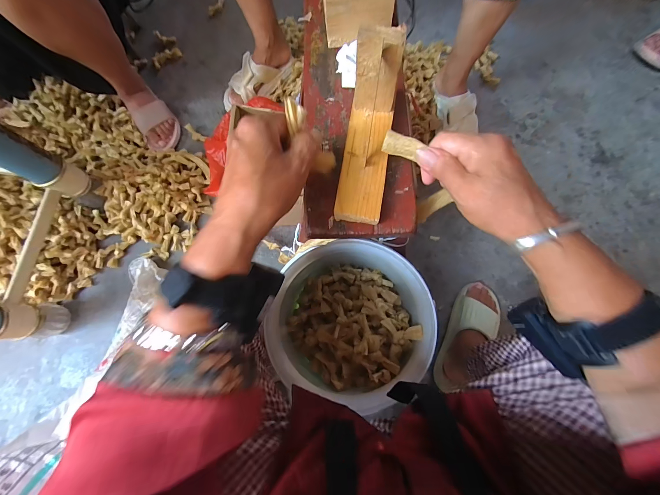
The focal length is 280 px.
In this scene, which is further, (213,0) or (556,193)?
(213,0)

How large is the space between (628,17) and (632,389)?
4.164 ft

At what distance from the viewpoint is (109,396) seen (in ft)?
0.552

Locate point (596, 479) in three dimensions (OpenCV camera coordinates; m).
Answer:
(0.228, 0.199, 0.239)

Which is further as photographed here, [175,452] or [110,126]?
[110,126]

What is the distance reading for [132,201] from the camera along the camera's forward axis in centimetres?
72.3

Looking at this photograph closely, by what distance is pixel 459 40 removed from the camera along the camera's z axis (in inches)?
24.17

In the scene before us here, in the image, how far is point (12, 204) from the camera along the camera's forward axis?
693 mm

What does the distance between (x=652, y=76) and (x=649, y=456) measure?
1161mm

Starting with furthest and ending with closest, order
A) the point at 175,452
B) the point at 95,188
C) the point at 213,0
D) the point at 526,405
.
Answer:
the point at 213,0 → the point at 95,188 → the point at 526,405 → the point at 175,452

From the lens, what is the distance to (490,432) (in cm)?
29.5

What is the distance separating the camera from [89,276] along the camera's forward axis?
2.323 ft

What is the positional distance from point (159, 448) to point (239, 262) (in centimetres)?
12.0

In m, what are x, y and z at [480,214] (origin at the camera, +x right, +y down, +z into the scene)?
(0.120, -0.026, 0.221)

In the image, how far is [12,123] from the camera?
0.774 m

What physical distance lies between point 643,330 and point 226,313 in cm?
28.2

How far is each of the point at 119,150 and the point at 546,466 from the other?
42.44 inches

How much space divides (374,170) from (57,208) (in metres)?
0.861

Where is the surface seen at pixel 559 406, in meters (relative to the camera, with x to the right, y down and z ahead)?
(0.221, 0.153, 0.267)

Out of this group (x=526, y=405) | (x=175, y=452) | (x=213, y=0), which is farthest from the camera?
(x=213, y=0)

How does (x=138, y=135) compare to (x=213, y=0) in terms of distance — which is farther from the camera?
(x=213, y=0)

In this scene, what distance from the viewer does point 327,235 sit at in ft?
0.940

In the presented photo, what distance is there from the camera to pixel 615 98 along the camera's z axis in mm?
770
